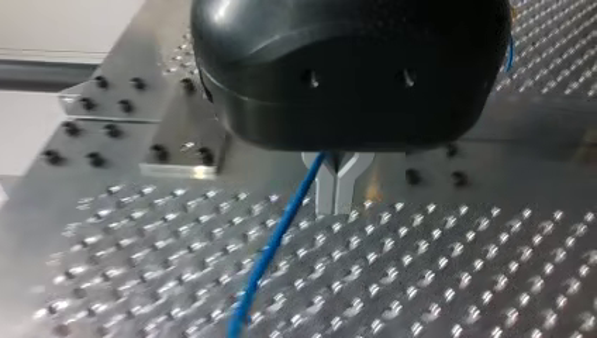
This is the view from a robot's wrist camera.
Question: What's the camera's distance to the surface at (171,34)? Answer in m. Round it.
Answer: Approximately 0.41 metres.

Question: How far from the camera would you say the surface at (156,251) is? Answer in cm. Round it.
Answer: Approximately 24 centimetres.

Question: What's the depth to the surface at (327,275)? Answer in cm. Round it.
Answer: Approximately 23 centimetres.

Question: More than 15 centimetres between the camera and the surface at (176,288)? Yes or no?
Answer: Yes.

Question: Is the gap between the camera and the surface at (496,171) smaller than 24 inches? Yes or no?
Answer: Yes.

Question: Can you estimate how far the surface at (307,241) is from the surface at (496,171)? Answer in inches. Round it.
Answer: Approximately 6 inches.

